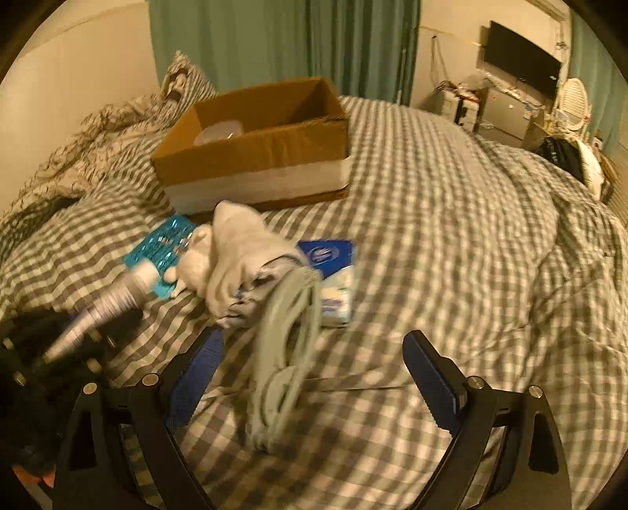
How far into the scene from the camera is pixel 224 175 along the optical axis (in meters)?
0.23

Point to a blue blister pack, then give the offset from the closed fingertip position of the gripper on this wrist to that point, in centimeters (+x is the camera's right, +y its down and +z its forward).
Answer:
[160, 247], offset (-17.0, -5.4, 10.1)

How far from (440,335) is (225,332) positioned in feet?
0.58

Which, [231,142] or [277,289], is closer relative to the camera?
[277,289]

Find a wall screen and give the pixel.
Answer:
(522,66)

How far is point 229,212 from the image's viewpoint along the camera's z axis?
0.22m

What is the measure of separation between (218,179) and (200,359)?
20.5cm

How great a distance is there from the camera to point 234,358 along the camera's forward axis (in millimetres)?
174

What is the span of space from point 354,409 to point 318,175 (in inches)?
8.84

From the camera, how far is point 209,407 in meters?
0.14

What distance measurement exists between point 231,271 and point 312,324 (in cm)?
6.6

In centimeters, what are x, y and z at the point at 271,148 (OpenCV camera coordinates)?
(-4.1, -11.1, 21.5)

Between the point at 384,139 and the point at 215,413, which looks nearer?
the point at 215,413

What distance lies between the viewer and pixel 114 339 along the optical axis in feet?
0.35

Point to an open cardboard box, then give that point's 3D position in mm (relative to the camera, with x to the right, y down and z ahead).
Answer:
(255, 157), at (-57, -105, 220)

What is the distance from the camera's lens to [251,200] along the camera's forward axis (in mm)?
267

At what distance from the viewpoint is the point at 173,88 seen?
1.349ft

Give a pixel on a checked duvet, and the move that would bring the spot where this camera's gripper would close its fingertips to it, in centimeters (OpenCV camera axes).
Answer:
[451, 255], offset (14.3, -4.4, 9.3)

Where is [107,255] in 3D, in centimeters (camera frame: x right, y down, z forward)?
(-21.7, -0.7, 18.6)

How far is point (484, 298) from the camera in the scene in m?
0.20

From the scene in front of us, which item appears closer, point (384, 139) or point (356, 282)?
point (356, 282)

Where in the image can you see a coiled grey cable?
(286, 353)

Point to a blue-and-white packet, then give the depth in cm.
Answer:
(334,275), 18.9 cm
